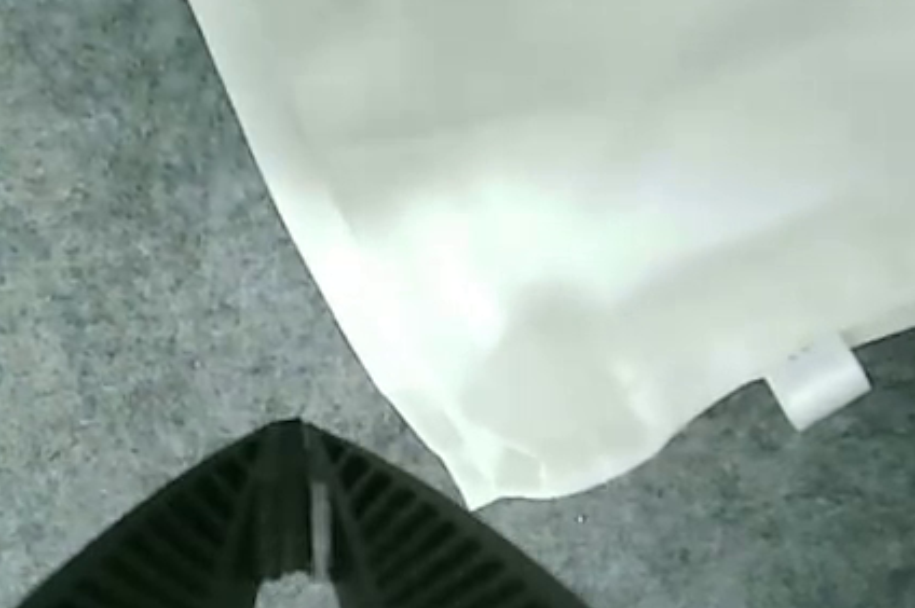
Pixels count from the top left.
A gripper closing on the small white label needs an opening of about 1.5 cm.
From the lens, the small white label is about 17.6 cm away.
